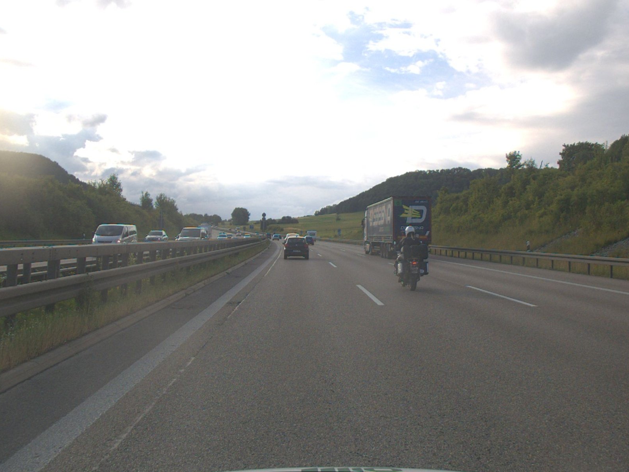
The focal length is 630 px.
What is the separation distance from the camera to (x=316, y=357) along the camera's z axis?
8065 millimetres

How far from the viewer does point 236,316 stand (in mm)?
12114

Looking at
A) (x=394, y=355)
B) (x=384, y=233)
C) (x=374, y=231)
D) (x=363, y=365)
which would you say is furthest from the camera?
(x=374, y=231)

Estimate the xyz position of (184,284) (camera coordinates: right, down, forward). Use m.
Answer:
(-3.53, 1.24, 17.21)

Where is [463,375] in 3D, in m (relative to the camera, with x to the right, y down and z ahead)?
(1.65, 1.48, 7.05)

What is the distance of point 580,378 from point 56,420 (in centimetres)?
531

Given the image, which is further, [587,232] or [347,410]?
[587,232]

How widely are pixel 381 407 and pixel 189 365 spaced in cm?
269

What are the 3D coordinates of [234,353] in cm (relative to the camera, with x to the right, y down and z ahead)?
(-105, 146, 835)

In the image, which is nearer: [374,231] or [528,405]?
[528,405]

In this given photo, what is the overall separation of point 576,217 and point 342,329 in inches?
1587

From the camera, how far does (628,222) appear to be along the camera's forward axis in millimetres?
38026

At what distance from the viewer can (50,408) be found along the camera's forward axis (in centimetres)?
565

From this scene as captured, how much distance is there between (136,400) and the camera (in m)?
5.95

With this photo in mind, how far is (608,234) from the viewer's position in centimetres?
3800

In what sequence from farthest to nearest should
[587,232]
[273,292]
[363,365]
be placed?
1. [587,232]
2. [273,292]
3. [363,365]

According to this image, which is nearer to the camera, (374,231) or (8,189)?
(374,231)

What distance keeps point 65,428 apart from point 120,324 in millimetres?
5242

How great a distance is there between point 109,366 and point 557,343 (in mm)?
6187

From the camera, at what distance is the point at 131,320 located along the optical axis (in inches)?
425

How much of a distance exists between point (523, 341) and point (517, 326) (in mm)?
1645

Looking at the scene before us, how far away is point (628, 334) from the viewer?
33.1ft

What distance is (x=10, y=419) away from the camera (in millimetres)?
5316
